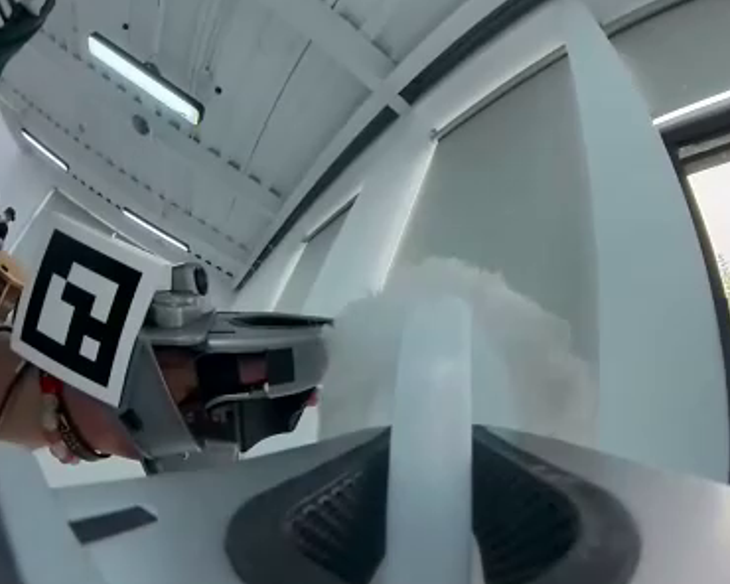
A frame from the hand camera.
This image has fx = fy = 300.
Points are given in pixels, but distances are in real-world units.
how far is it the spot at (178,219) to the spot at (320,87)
3.05 m

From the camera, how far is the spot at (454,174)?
1.01 m

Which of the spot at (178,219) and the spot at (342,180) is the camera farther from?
the spot at (178,219)

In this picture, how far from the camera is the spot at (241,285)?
4.93 m

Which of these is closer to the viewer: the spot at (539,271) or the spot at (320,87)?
the spot at (539,271)

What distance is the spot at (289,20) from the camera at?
1.16 m

